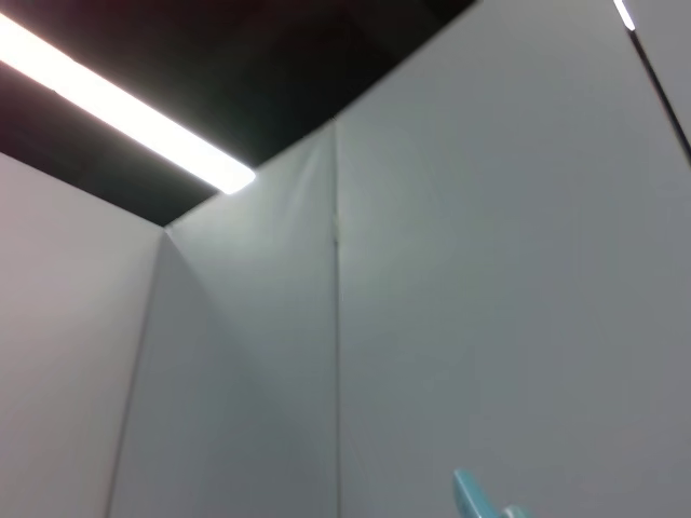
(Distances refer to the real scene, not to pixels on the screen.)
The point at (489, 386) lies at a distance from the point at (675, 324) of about 6.5 inches.
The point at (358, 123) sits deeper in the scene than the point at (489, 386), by 14.2 inches.
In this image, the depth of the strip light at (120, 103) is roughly 118.9 inches.
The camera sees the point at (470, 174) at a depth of 29.0 inches.
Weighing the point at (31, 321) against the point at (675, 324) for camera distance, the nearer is the point at (675, 324).
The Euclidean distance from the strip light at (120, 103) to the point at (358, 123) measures 93.9 inches.
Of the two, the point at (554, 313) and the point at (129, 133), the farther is the point at (129, 133).
